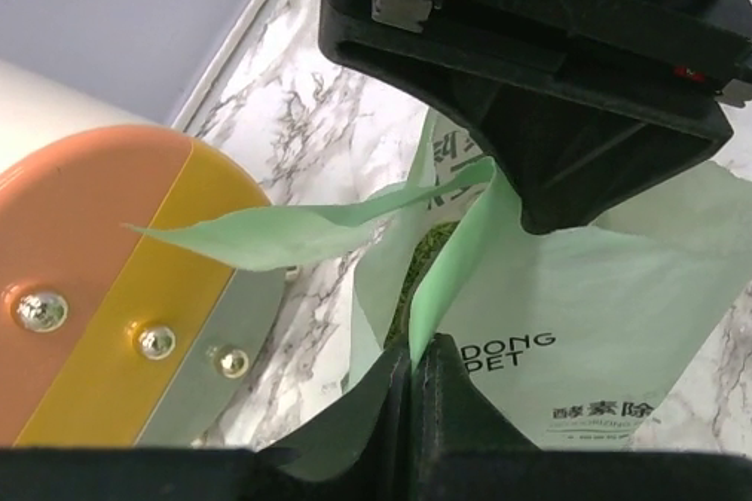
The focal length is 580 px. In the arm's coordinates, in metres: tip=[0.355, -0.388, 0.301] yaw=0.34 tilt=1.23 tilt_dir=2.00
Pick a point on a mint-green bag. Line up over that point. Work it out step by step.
Mint-green bag: at (607, 360)
Going straight down, the gripper lands at: (529, 432)
Error right in the picture ~ 0.048 m
Error up in the picture ~ 0.006 m
Picture right, in the arm's axes = (cos(yaw), sin(yaw)) = (cos(0.34), sin(0.34)) = (0.943, 0.333)
Picture up, in the arm's axes = (-sin(yaw), cos(yaw)) = (-0.333, 0.943)
Move = error right * picture right + error up * picture up = 0.048 * (0.943, 0.333) + 0.006 * (-0.333, 0.943) = (0.043, 0.022) m
Goal = tip + move = (0.355, -0.388) + (0.043, 0.022) = (0.398, -0.366) m
Length of the move = sqrt(0.043**2 + 0.022**2) = 0.048 m
Already lined up (within 0.02 m)? 0.048 >= 0.02, so no
